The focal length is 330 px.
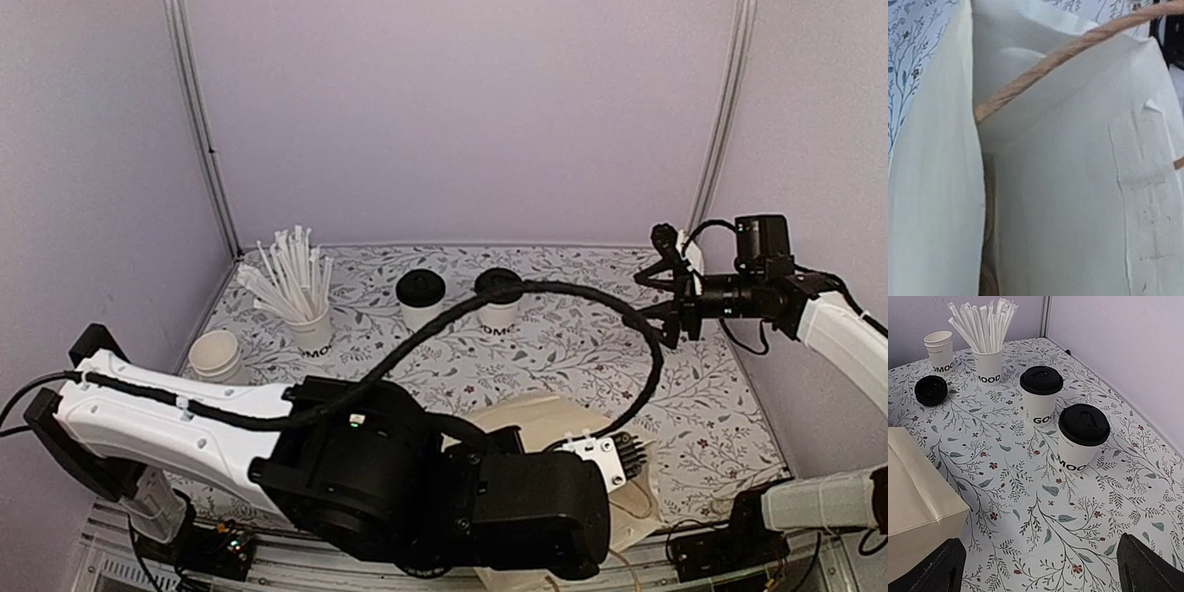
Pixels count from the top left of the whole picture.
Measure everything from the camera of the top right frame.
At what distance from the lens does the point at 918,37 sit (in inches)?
19.34

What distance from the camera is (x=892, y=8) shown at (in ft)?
1.784

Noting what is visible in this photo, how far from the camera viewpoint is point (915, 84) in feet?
1.524

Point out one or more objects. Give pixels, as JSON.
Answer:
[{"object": "cream paper bag", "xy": [1072, 188]}]

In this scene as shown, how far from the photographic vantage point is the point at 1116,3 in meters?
0.386

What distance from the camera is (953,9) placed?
1.578 ft
